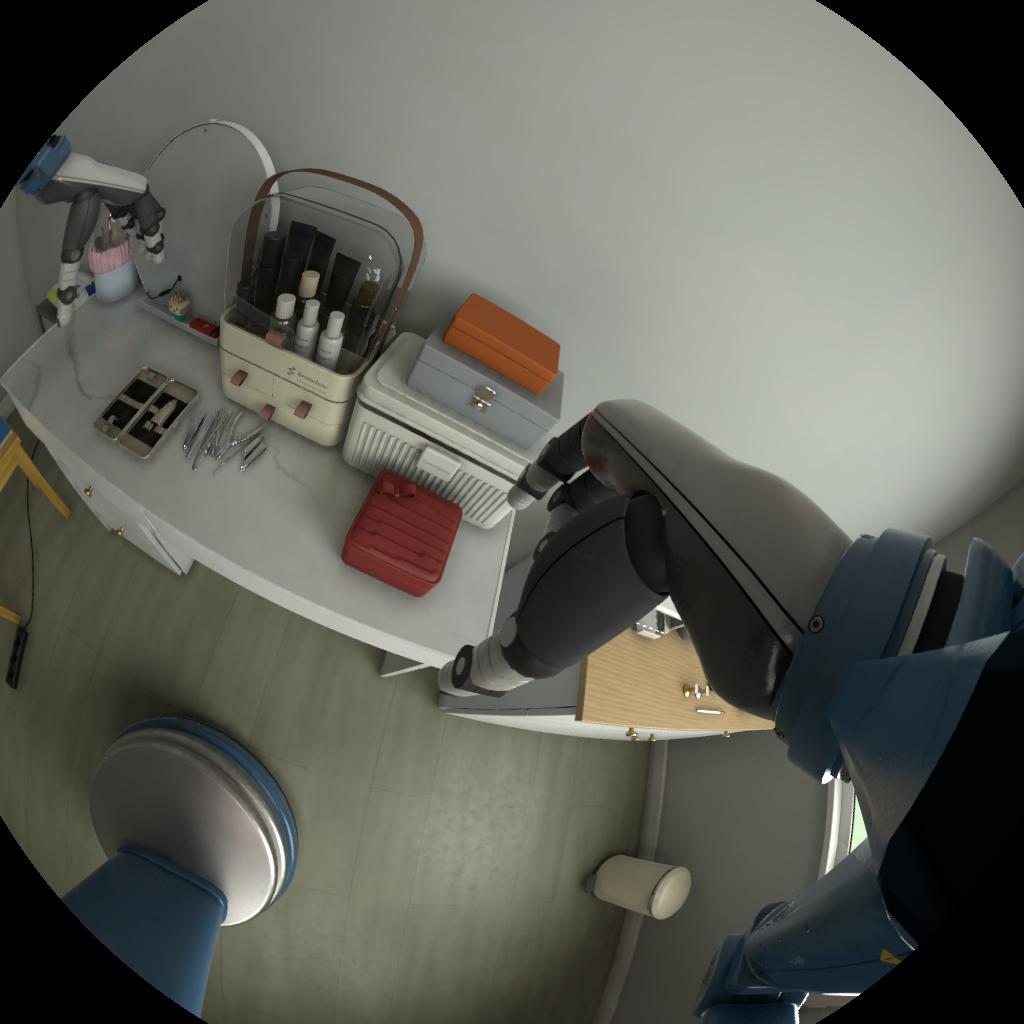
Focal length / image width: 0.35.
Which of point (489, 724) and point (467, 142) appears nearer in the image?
point (467, 142)

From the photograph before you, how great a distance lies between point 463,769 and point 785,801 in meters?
1.23

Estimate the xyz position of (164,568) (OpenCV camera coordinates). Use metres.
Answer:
(-1.134, 0.184, 0.769)

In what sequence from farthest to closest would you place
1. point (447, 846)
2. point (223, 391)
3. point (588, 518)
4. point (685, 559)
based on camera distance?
point (447, 846) > point (223, 391) > point (588, 518) > point (685, 559)

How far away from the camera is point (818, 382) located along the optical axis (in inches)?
17.36

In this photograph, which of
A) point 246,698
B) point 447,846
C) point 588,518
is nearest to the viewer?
point 588,518

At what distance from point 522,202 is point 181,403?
59.1 cm

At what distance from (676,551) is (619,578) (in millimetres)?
20

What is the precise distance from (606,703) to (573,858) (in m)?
1.16

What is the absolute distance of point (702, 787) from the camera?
1.08m

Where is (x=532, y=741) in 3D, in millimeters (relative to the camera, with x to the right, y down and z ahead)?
(79, 880, 1182)

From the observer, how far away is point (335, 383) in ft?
1.32

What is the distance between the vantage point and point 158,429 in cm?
34.3

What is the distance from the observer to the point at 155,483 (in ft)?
1.06

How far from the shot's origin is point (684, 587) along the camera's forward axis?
0.08 m

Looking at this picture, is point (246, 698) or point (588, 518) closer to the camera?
point (588, 518)

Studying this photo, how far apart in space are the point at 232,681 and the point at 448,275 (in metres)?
1.19

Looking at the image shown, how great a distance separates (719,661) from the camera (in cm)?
7.2

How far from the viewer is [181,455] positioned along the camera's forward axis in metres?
0.36

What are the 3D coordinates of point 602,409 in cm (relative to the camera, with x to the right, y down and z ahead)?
(4.1, -4.6, 15.4)

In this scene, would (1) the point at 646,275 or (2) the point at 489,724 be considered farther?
(2) the point at 489,724

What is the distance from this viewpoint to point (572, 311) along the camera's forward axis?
18.47 inches

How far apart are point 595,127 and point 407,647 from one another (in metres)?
0.76
